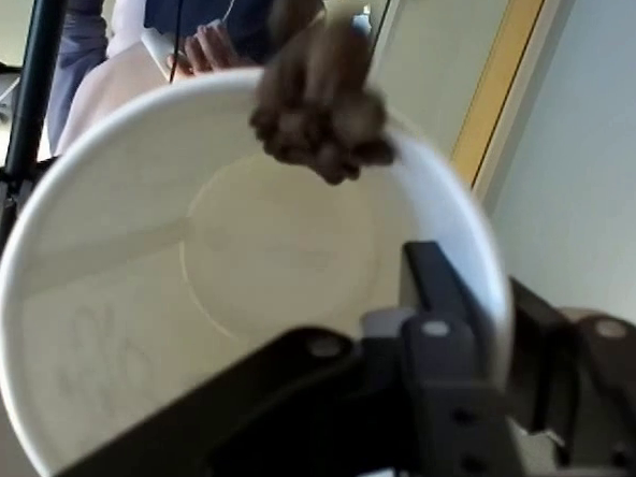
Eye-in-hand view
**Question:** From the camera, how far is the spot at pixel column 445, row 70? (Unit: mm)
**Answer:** 3844 mm.

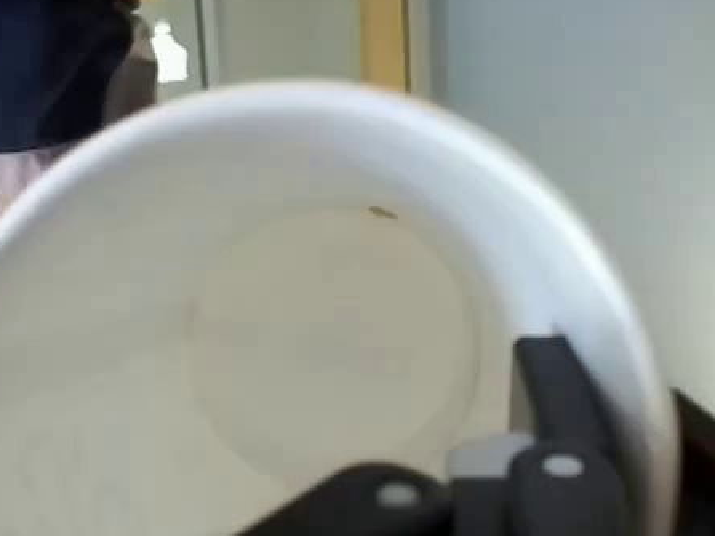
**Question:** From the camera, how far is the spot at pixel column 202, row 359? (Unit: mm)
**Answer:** 197 mm.

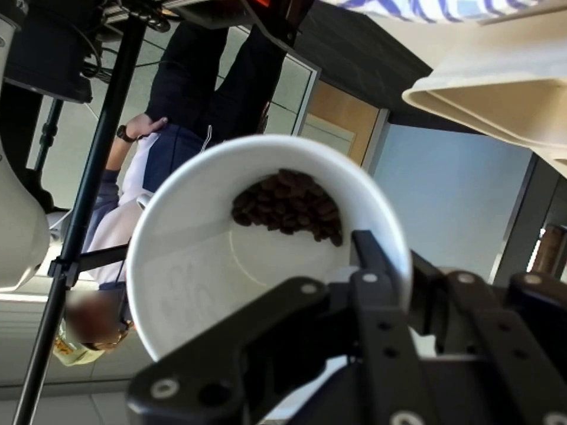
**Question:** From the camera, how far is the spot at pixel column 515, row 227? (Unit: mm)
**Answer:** 2817 mm.

